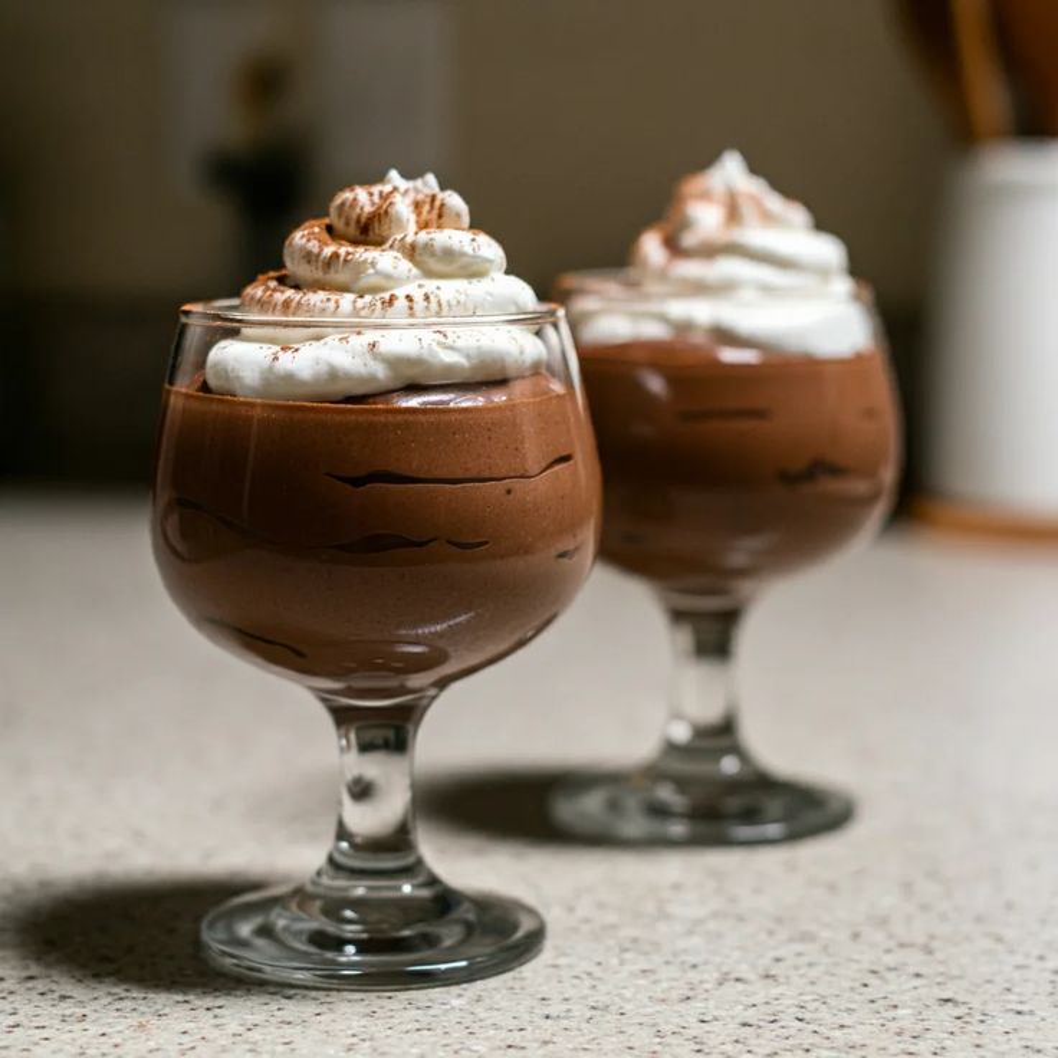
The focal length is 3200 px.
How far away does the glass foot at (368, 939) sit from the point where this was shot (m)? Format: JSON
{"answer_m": 0.607}
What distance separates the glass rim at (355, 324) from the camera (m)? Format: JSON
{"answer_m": 0.574}
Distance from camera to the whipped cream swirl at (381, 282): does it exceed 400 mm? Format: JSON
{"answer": true}
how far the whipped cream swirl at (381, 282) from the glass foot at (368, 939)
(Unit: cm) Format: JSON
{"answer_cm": 12.5}
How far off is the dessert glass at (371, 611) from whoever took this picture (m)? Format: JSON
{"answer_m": 0.582}
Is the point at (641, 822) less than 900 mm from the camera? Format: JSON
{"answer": true}
